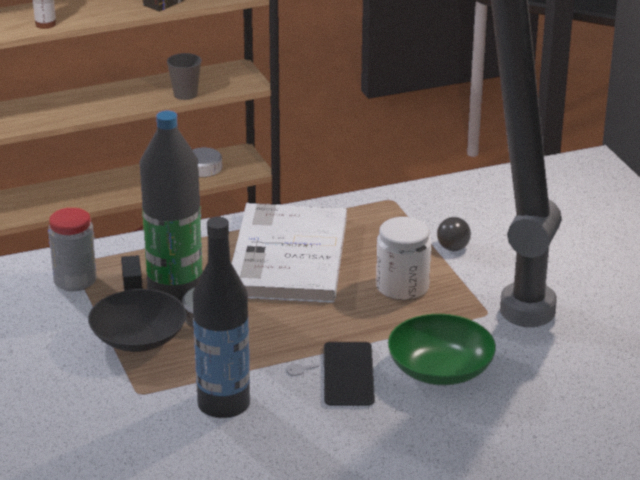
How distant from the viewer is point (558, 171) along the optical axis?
2979 mm

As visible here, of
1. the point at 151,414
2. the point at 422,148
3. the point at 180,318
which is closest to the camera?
the point at 151,414

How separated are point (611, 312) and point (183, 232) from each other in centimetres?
67.0

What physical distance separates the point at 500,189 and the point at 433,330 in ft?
1.561

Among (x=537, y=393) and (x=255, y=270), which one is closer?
(x=537, y=393)

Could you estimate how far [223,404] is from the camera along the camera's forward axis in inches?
93.26

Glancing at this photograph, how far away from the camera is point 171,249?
256.2cm

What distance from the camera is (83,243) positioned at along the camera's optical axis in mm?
2608

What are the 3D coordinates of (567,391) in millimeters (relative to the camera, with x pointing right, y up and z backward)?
(357, -219, -2438)

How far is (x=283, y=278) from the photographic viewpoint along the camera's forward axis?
8.668 feet

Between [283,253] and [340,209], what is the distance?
165 millimetres

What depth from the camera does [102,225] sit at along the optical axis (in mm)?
4109

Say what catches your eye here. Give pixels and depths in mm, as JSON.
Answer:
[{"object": "jar", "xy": [72, 249], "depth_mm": 2604}]

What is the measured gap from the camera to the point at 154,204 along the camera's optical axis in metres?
2.526

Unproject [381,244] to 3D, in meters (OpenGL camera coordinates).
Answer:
(0.095, -0.007, -2.602)

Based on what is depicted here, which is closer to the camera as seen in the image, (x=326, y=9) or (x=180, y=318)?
(x=180, y=318)

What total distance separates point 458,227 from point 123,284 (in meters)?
0.544

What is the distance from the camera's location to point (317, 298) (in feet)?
8.626
